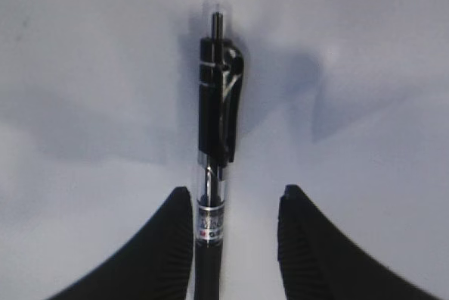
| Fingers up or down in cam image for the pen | up |
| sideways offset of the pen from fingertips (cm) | left by 0.4 |
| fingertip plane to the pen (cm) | 3.1 |
